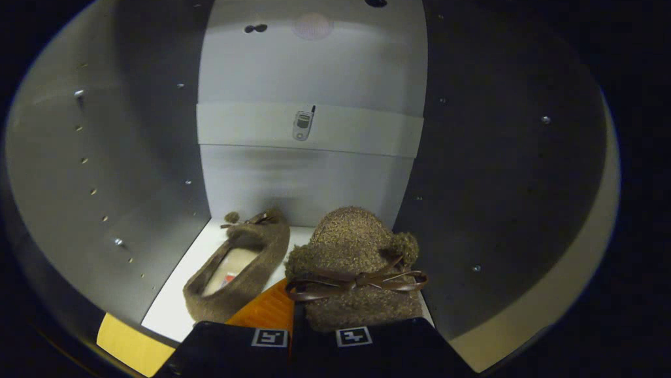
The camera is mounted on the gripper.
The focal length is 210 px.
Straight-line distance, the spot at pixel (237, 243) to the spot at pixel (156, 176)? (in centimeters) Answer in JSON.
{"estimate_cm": 14.4}
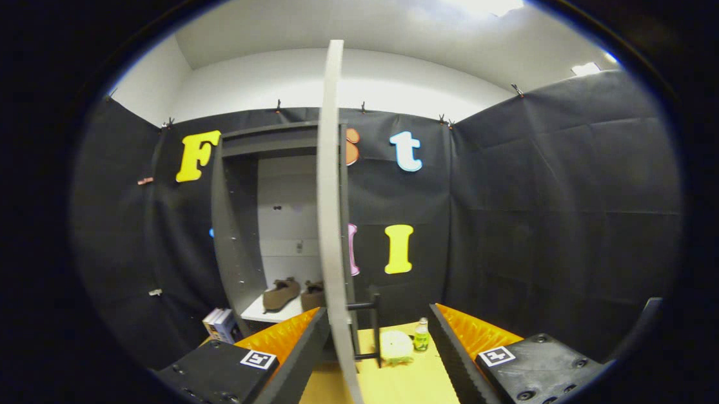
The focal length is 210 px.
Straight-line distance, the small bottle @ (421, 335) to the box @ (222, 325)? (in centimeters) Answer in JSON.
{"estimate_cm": 70.1}
